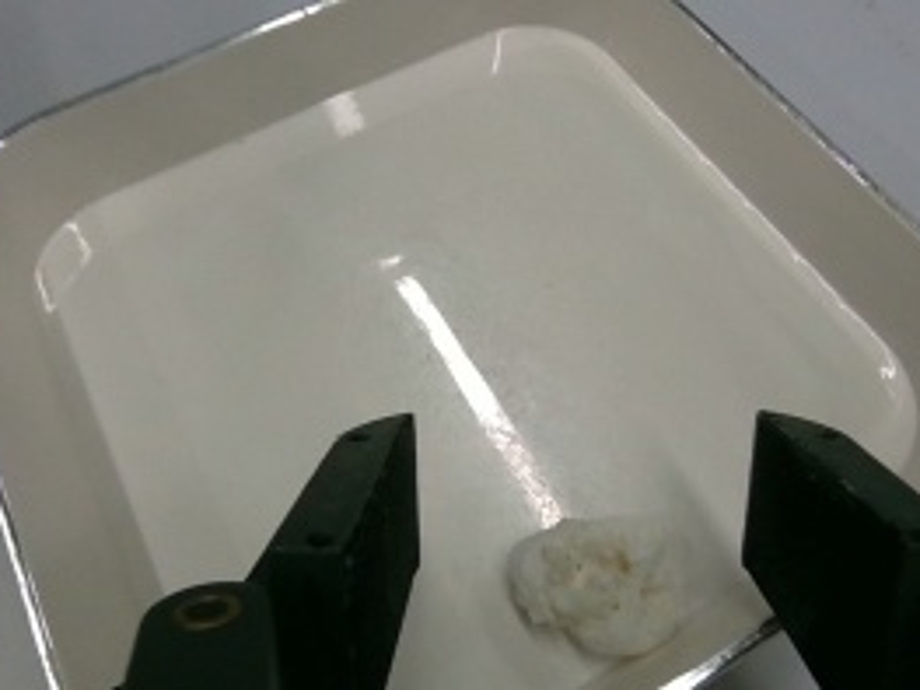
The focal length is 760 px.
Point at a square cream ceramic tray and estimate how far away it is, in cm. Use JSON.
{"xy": [477, 215], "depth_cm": 15.4}
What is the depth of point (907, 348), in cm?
13.3
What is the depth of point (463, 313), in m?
0.14
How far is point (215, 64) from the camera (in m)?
0.15
